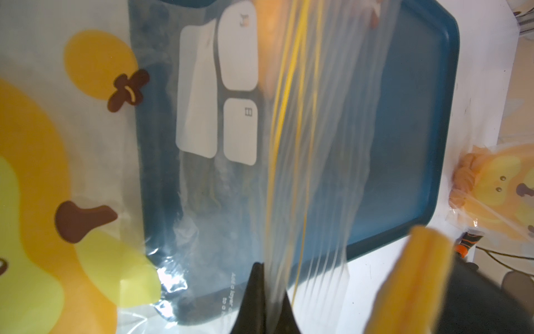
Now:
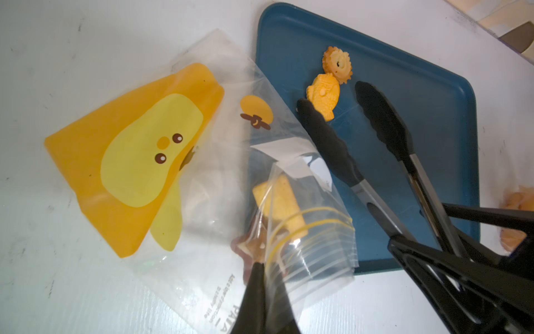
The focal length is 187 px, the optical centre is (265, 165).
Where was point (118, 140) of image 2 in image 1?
out of view
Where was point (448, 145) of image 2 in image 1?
[424, 107]
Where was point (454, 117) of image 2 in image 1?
[435, 72]
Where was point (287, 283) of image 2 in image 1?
moved
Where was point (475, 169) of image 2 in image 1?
[444, 134]
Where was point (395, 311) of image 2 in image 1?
[353, 292]
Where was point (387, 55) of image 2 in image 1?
out of view
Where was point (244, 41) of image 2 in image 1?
out of view
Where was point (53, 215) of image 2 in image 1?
out of view
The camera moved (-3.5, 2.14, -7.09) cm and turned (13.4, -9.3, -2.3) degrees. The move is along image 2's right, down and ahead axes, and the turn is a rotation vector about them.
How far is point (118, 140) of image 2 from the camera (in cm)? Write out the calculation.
Same point in image 1: out of view, so can't triangulate
Depth by eye ≈ 13.7 cm
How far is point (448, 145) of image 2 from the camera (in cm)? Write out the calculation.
Same point in image 1: (424, 107)
Lens distortion: small
Corrected for the turn = (424, 107) rotated by (-13.4, 9.3, 2.3) degrees = (478, 155)
Parallax in x = 478 - 448 = 30 px
Pixels from centre = 478 - 265 = 213 px
Depth = (focal length × move right - pixels from centre × move ahead) / parallax = (187 × (-3.5) - 213 × (-7.09)) / 30 = (-654.5 - (-1510.17)) / 30 = 855.67 / 30 = 28.5 cm
